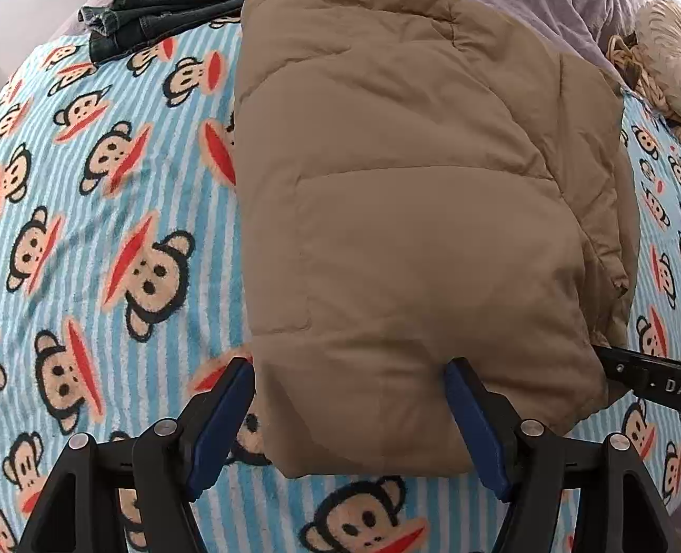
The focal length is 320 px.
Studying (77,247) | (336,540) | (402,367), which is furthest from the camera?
(77,247)

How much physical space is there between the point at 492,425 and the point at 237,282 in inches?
6.83

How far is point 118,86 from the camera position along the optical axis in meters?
0.252

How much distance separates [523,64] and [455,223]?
0.125 metres

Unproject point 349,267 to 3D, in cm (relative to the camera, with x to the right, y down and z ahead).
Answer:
(0.3, -0.3, 11.4)

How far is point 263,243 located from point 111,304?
5.88 inches

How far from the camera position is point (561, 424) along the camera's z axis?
12.8 centimetres

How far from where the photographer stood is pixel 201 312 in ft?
0.642

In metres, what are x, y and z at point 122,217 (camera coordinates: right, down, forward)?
(-0.169, -0.046, 0.209)

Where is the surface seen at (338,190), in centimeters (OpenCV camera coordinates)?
(-0.1, -3.2, 11.9)

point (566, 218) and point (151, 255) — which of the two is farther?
point (151, 255)

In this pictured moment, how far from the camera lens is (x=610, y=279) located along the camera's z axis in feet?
0.464

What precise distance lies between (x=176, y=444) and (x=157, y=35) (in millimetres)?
449

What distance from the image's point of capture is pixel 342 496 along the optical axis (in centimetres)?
16.8

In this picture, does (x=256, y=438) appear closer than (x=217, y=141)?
Yes

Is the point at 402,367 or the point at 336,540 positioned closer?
the point at 402,367

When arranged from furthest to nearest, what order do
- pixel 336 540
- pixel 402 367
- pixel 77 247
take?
pixel 77 247, pixel 336 540, pixel 402 367

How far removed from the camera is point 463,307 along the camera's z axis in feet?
0.364

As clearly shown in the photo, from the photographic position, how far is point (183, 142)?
0.232m

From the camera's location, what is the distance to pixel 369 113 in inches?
4.89

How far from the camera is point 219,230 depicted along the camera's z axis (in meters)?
0.213

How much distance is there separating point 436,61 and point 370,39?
1.41 inches

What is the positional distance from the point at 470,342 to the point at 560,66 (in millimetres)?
185
